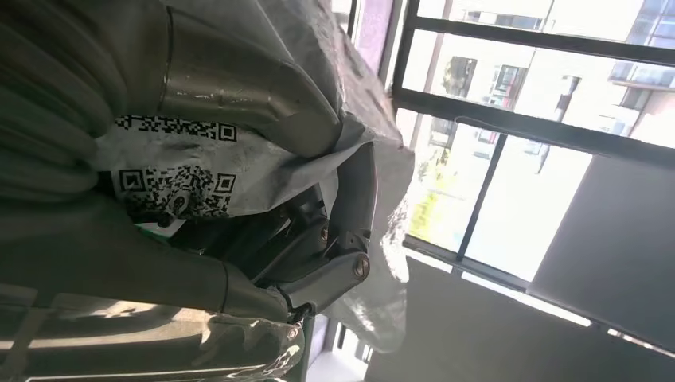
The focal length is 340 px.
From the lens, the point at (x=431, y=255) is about 2682 millimetres away.
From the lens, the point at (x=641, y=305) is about 1928 millimetres away.
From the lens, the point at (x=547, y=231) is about 2313 millimetres away.
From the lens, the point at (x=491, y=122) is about 2384 millimetres away.
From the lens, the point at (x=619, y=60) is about 2033 millimetres away.
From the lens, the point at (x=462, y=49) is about 2464 millimetres away.
